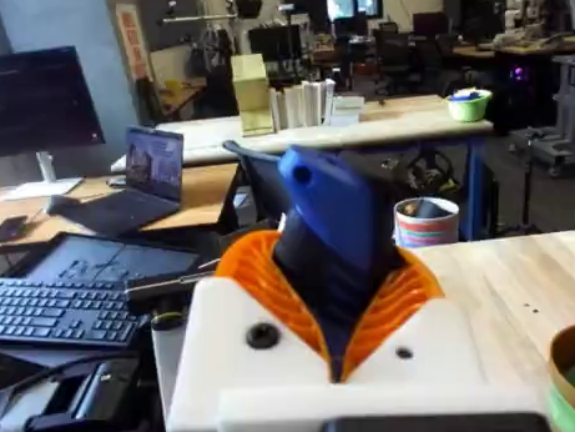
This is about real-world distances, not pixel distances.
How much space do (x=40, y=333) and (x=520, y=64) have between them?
4650 millimetres

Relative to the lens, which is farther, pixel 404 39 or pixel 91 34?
pixel 404 39

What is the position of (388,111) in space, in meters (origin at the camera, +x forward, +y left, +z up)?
(2.526, -0.570, 0.588)

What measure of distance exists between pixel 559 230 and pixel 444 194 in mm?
723

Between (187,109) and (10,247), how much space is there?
9.450 ft

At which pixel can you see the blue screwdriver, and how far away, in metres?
(332,237), 0.169 metres

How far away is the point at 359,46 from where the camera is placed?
546.4cm

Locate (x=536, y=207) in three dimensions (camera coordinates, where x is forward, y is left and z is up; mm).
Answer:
(2873, -1646, 54)

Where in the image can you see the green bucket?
(565,370)

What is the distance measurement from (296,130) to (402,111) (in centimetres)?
61.6

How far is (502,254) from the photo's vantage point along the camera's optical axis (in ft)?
2.759

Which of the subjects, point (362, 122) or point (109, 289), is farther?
point (362, 122)

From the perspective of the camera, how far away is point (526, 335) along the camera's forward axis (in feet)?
2.070

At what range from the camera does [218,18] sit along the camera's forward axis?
5488 millimetres

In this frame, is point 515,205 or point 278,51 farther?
point 278,51

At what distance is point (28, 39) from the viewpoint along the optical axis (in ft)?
8.865

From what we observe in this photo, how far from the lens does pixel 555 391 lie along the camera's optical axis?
0.445 metres

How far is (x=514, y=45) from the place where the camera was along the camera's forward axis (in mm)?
4341

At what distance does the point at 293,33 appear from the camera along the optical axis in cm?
490.7
